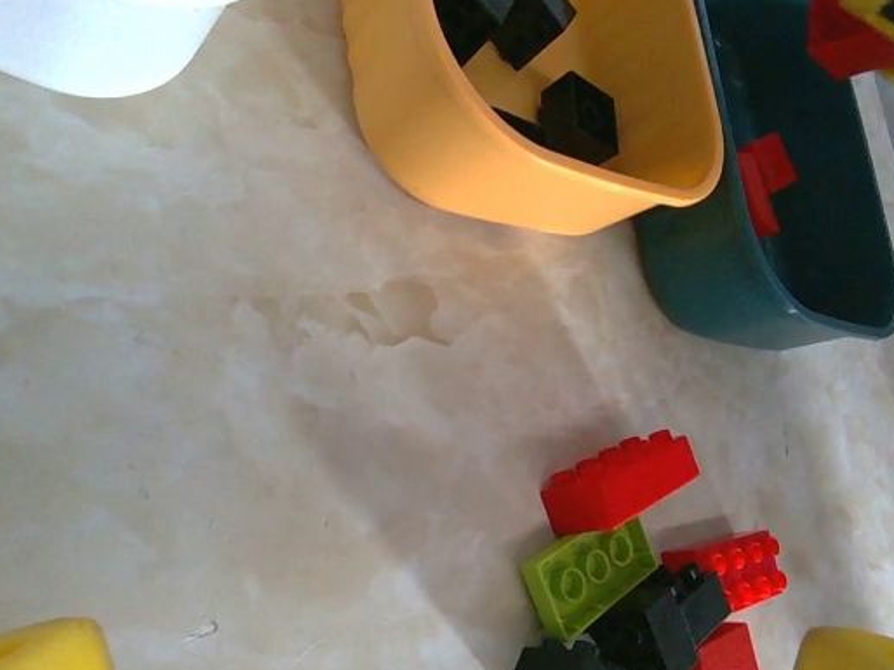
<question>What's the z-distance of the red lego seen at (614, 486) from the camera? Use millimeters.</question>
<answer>260 millimeters</answer>
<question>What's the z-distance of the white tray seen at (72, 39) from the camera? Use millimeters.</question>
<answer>171 millimeters</answer>
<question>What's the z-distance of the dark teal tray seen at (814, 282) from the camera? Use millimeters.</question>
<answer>419 millimeters</answer>
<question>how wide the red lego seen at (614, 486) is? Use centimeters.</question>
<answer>2.9 centimeters</answer>
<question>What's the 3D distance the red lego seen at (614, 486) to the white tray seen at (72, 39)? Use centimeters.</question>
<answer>21.9 centimeters</answer>
